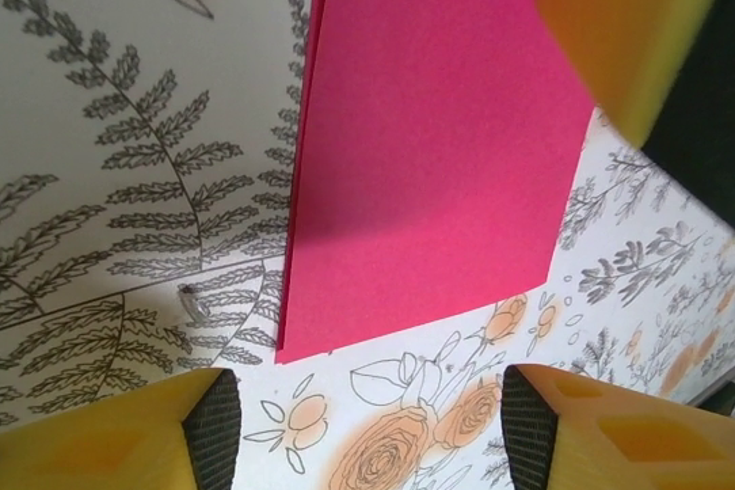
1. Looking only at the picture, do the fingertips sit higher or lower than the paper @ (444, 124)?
Lower.
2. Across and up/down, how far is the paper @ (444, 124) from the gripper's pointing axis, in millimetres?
Right by 16 millimetres, up by 36 millimetres.
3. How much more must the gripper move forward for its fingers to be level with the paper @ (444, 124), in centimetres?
Around 4 centimetres.
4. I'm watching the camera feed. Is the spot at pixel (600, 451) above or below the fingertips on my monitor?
Below.
